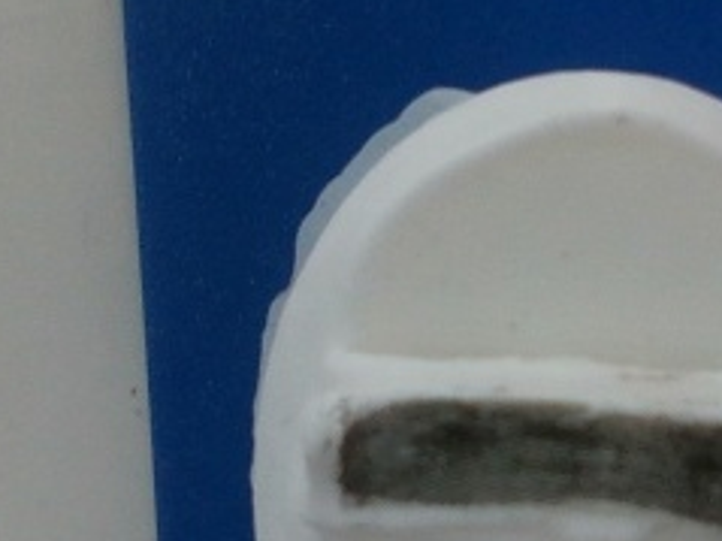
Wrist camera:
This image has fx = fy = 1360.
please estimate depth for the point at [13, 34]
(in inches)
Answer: about 6.2in
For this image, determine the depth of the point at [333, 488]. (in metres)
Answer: about 0.097m
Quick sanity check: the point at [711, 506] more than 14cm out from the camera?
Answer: no
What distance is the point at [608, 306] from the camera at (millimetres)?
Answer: about 101mm
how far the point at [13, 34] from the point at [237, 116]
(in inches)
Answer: about 1.0in
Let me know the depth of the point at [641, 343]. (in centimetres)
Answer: about 10.0cm
